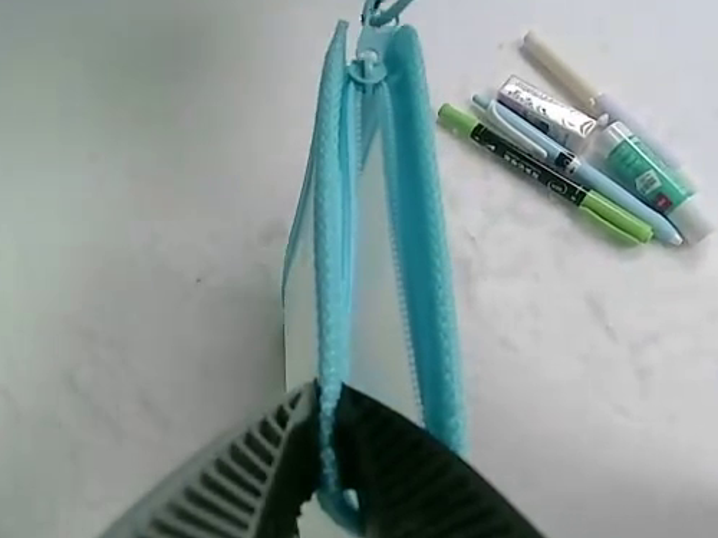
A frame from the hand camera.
The point at <714, 63> vs the point at <655, 418>: is the first one nearer the camera? Return JSON. -> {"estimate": false}
Please report the distance between the lens and the point at <35, 119>. I need it in centimetres. Return JSON. -> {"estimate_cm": 38.1}
How far into the scene is the point at <184, 139>, counting from the camera in centimetres? Return JSON. -> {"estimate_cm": 37.3}
the depth at the point at <119, 29> in centimetres? Return JSON. -> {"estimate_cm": 40.5}
Please report the distance between the lens and the point at <529, 0>. I need it in centimetres. Return JSON. -> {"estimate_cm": 40.4}
Calculate the distance from the point at <119, 29> to the point at <569, 89>. I need it in centimetres. Return JSON. -> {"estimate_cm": 27.6}
